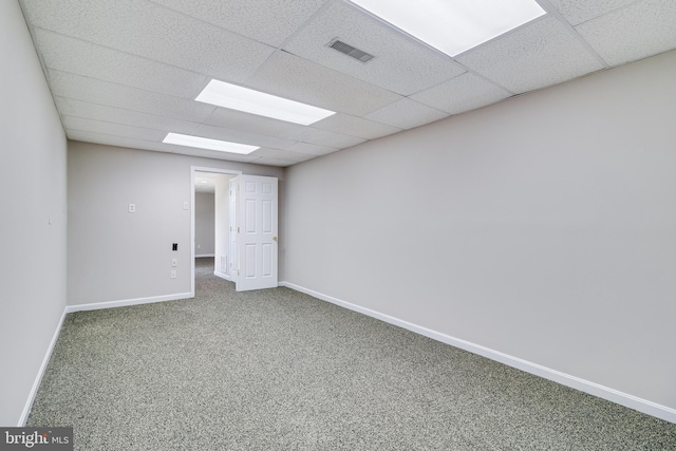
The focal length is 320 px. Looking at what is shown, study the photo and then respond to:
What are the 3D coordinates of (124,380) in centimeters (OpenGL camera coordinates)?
(-169, -122, -251)

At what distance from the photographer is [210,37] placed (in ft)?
6.52

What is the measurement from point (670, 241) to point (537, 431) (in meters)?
1.51

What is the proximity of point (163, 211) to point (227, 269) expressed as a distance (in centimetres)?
233

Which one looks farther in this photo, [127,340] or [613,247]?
[127,340]

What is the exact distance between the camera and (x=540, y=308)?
268 centimetres

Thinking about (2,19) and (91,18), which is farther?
(91,18)

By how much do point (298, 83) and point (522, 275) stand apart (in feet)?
8.30

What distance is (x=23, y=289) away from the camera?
1911 millimetres

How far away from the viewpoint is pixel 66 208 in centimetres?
418

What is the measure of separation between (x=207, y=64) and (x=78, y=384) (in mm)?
2594

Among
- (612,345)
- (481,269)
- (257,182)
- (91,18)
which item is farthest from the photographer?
(257,182)

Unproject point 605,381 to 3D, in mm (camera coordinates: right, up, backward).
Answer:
(1972, -1151, -2346)

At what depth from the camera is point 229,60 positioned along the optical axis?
2266mm

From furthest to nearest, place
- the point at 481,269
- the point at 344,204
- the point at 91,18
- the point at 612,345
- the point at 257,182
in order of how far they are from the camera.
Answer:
the point at 257,182, the point at 344,204, the point at 481,269, the point at 612,345, the point at 91,18

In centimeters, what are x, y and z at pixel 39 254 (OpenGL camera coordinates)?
(-222, -21, -237)

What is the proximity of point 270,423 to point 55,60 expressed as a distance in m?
2.88

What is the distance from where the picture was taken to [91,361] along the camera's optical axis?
2828 millimetres

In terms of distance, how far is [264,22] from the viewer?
6.04 feet

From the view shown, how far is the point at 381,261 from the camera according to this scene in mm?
4184

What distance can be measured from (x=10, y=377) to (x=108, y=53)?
6.64 ft

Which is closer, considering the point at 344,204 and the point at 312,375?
the point at 312,375

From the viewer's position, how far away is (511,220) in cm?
288
